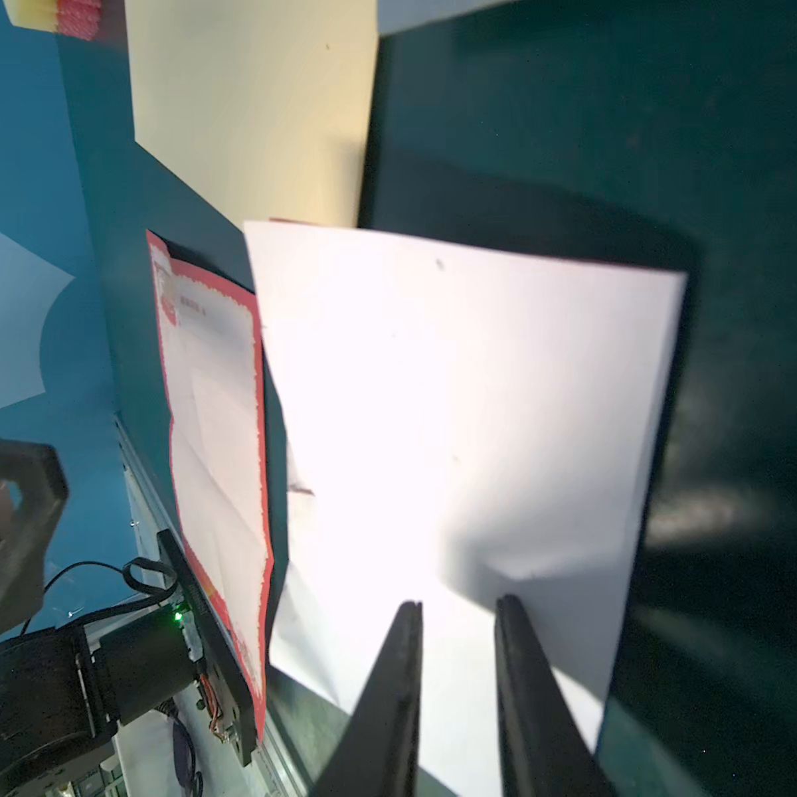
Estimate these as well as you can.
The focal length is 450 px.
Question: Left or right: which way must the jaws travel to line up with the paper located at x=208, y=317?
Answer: Left

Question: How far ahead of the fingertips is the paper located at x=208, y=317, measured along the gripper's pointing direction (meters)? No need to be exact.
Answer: 0.14 meters

